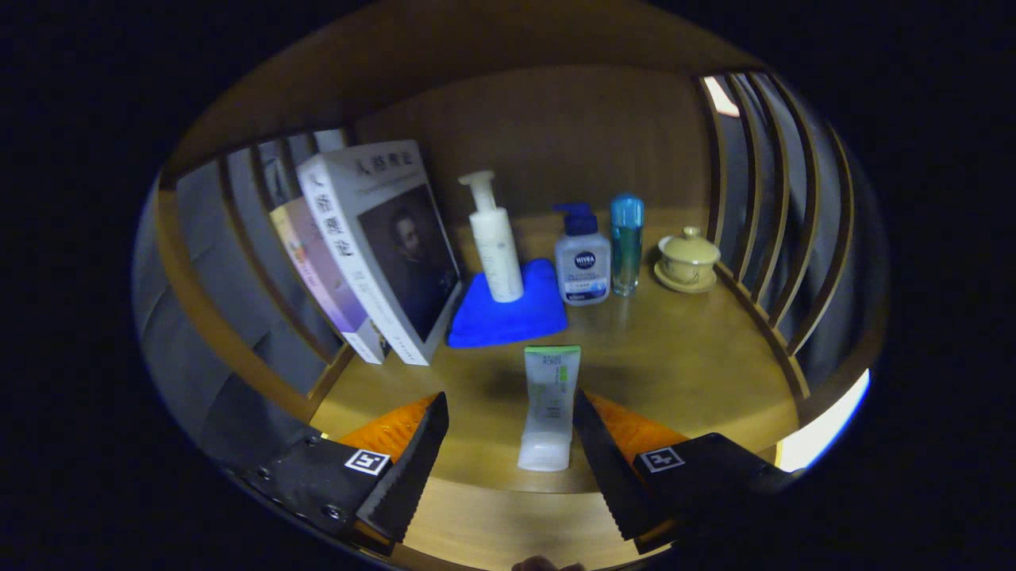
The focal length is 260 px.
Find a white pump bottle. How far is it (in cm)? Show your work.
Location: (494, 239)
Opposite edges: (474, 242), (512, 232)
Size in pixels = sqrt((512 - 474)^2 + (242 - 232)^2) = 39 px
Actual size ≈ 4.5 cm
Depth = focal length * actual size / size in pixels = 260 * 4.5 / 39 = 30.0 cm
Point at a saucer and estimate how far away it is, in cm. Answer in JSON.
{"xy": [690, 289], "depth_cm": 27.6}
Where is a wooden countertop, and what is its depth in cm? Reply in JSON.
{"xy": [690, 365], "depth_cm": 20.7}
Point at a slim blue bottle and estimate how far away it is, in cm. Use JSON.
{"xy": [627, 241], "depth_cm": 26.3}
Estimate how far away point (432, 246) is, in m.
0.306
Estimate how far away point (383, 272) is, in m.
0.219
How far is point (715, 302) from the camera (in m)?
0.264
